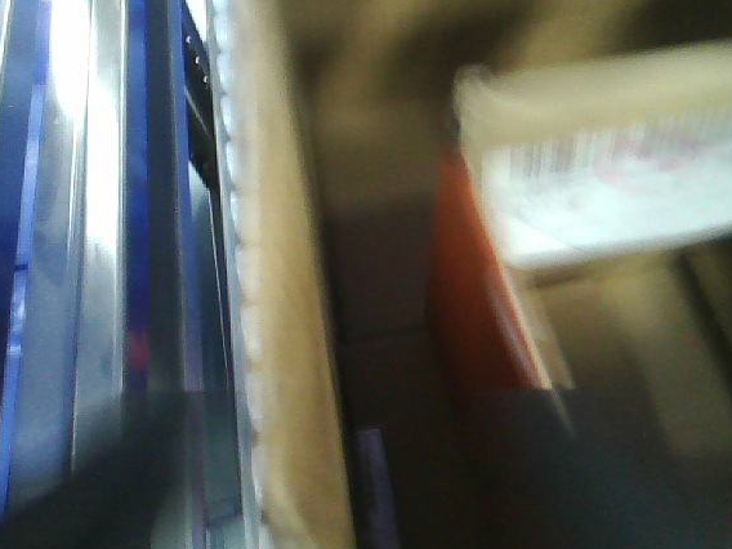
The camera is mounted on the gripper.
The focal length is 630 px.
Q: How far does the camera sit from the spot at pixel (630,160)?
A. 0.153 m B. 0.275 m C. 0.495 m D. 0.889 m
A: A
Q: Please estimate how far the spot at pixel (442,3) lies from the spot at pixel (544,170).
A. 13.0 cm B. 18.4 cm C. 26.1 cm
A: B
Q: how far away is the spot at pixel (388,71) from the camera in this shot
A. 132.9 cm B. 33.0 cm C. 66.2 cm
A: B
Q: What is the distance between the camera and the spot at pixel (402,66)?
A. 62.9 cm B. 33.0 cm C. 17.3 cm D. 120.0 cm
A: B
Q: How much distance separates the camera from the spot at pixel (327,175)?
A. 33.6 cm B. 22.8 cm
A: A
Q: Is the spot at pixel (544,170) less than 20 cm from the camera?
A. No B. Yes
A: B
